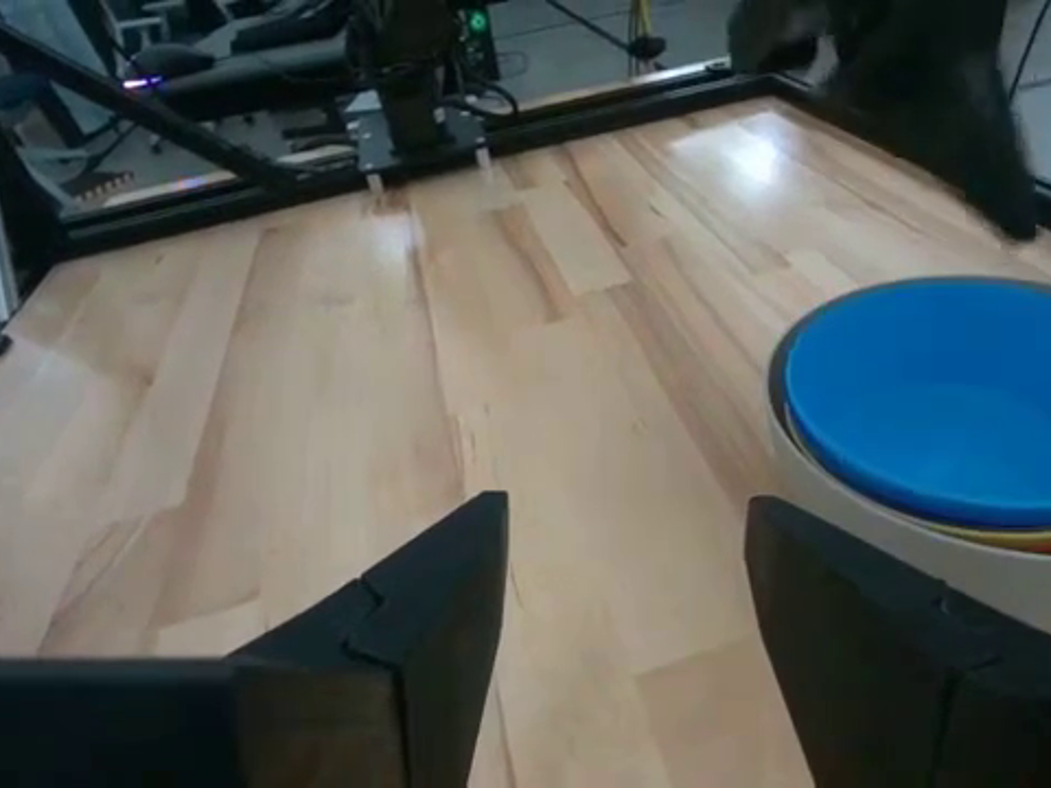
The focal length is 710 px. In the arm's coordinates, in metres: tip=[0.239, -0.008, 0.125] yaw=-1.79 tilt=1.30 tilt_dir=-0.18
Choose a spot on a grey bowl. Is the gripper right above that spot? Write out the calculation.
Grey bowl: pixel (1019, 578)
Where the gripper would land: below the image
Gap right in the image ≈ 0.102 m
Gap up in the image ≈ 0.054 m
Image right, in the arm's axes = (cos(yaw), sin(yaw)) = (cos(-1.79), sin(-1.79)) = (-0.217, -0.976)
Image up, in the arm's axes = (-sin(yaw), cos(yaw)) = (0.976, -0.217)
Move = gap right · image right + gap up · image up = 0.102 · (-0.217, -0.976) + 0.054 · (0.976, -0.217) = (0.031, -0.111) m
New position = tip + move = (0.239, -0.008) + (0.031, -0.111) = (0.270, -0.119) m
Distance to move = √(0.031² + (-0.111)²) = 0.115 m
Lined up (within 0.02 m)? 0.115 ≥ 0.02, so no
